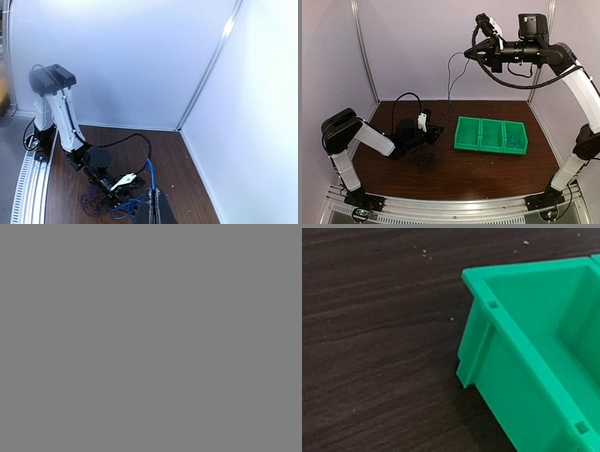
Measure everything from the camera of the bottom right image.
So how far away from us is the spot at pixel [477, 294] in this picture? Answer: Roughly 8.8 inches
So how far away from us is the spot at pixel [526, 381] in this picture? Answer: Roughly 8.1 inches
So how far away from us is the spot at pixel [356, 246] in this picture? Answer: Roughly 14.3 inches
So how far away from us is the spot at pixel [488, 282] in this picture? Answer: Roughly 9.4 inches
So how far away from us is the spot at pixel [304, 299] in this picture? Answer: Roughly 11.7 inches
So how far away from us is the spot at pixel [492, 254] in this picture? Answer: Roughly 16.0 inches
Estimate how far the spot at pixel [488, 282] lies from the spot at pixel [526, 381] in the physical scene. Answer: Roughly 2.8 inches
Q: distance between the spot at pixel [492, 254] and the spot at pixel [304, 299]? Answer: Roughly 8.3 inches
